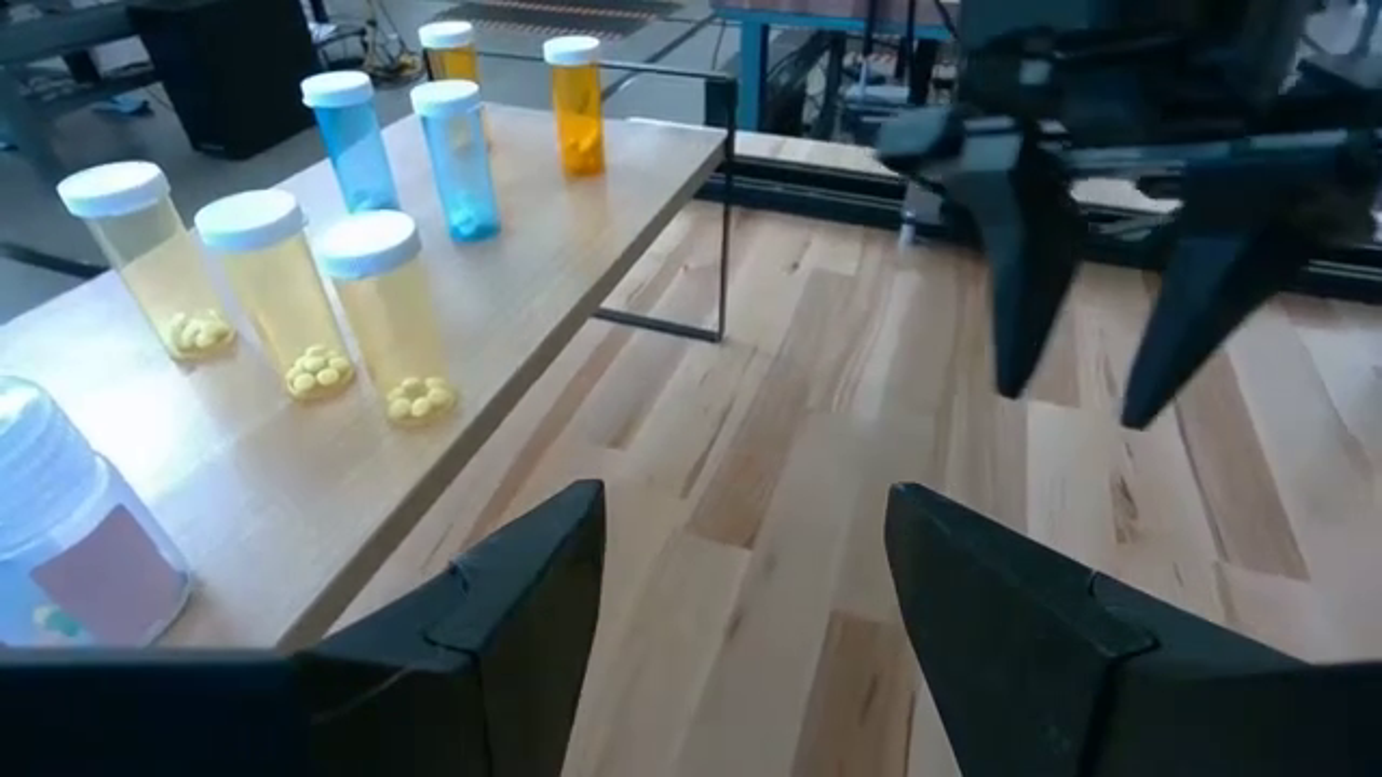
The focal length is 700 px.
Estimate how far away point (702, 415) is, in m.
0.435
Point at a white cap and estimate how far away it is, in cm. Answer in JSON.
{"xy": [122, 186], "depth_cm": 21.0}
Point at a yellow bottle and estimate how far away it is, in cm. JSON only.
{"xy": [368, 244], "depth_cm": 18.2}
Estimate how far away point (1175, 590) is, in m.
0.336
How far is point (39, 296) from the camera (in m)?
2.001
